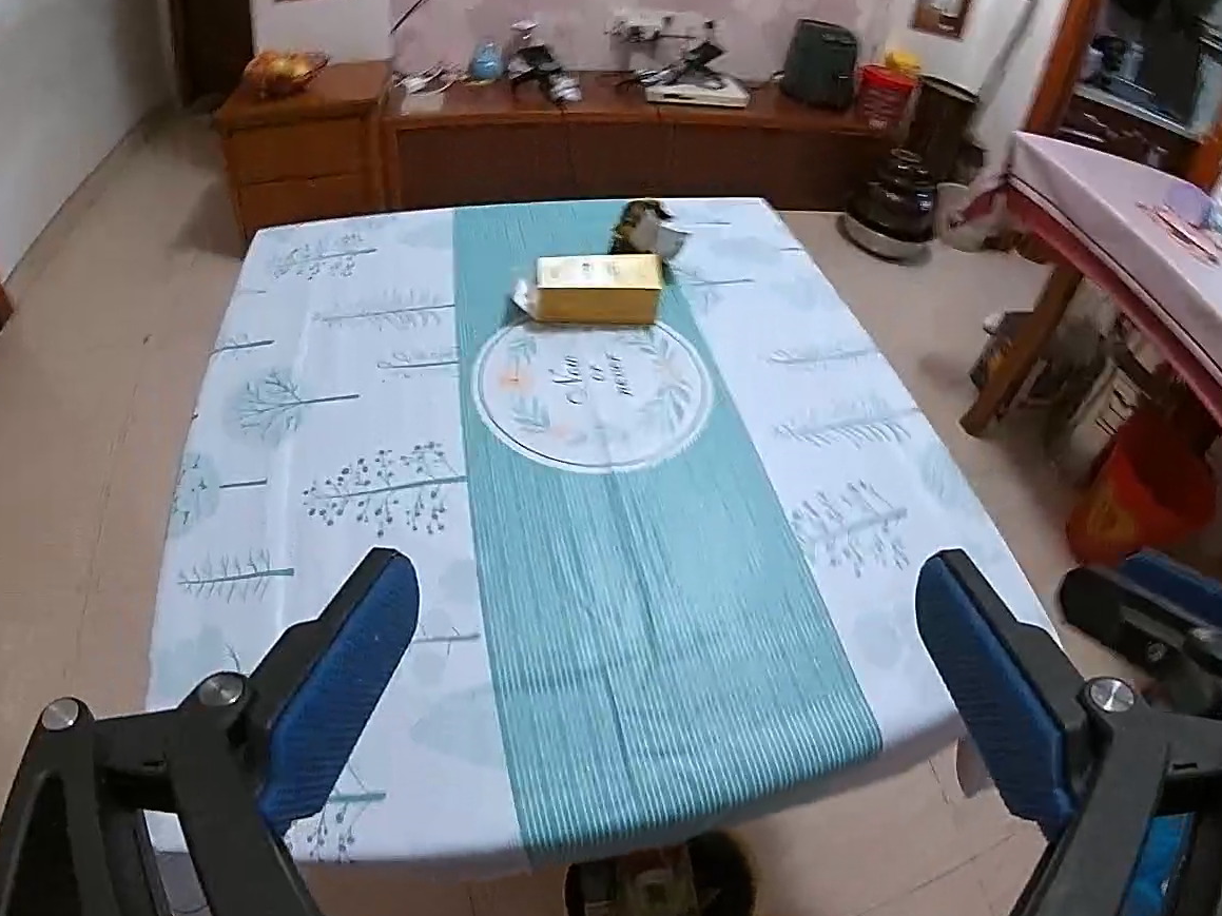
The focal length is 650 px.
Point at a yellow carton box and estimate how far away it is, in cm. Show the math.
Location: (599, 286)
Edges: (524, 293), (662, 289)
Span in pixels = √((662 − 524)² + (293 − 289)²) = 138 px
Real span ≈ 12.8 cm
Distance from the camera = focal length × real span ÷ span in pixels = 650 × 12.8 ÷ 138 = 60.3 cm
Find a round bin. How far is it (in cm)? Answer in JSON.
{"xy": [660, 898], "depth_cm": 63.0}
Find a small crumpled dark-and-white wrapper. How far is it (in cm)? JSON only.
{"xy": [653, 226], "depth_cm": 63.1}
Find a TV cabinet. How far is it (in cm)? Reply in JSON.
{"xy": [599, 139], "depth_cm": 183.2}
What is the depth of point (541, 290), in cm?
57.2
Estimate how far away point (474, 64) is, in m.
1.858
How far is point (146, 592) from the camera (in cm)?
89.5
